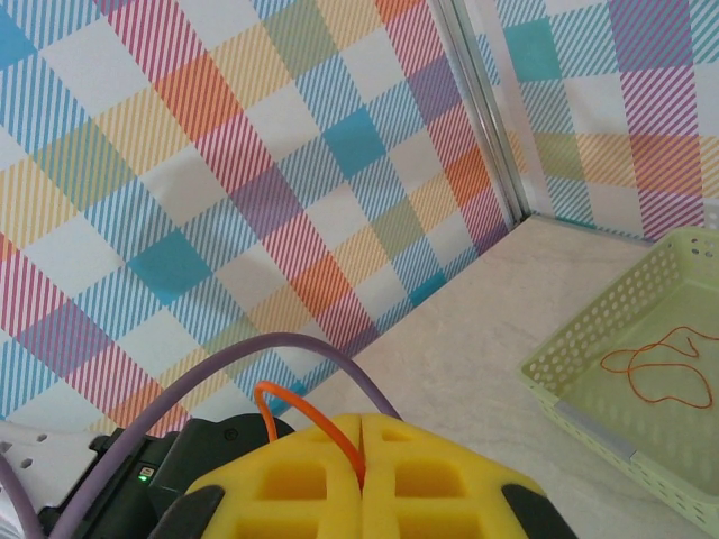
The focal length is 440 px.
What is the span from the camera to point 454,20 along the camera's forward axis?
71.4cm

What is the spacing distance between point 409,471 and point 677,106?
640mm

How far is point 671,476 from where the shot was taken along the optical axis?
0.342m

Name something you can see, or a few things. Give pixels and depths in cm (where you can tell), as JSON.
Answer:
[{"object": "green basket", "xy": [606, 371], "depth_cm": 52.4}, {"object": "orange cable", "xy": [305, 407]}]

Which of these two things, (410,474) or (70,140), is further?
(70,140)

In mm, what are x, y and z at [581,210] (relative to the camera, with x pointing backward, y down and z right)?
(-770, -106, 398)

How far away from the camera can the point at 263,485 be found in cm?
6.7

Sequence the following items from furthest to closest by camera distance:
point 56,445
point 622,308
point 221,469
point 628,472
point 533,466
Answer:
point 622,308
point 533,466
point 628,472
point 56,445
point 221,469

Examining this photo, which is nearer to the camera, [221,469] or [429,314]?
[221,469]

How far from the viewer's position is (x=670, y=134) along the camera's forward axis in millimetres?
556

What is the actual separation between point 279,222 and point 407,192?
24.1 cm

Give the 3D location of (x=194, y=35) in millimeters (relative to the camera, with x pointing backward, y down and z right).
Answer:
(-583, -314, -212)

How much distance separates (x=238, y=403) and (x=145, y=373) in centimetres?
16.7

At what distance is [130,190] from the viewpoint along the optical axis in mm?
603

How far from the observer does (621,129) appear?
609 mm

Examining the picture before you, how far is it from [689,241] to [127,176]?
28.50 inches

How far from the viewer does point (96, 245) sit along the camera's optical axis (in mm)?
604

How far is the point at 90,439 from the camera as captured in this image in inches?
10.98
